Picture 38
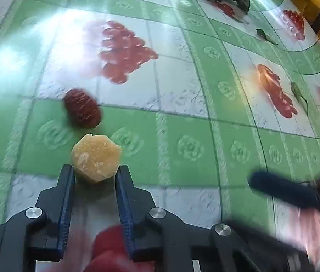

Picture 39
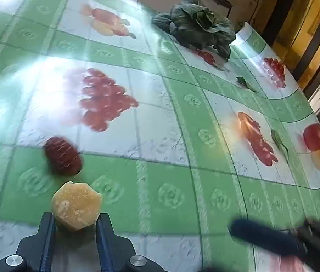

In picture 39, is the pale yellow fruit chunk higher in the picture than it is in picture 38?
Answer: No.
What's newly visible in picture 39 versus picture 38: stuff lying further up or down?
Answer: Up.
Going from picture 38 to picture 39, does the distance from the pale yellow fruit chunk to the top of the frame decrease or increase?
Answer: Increase.
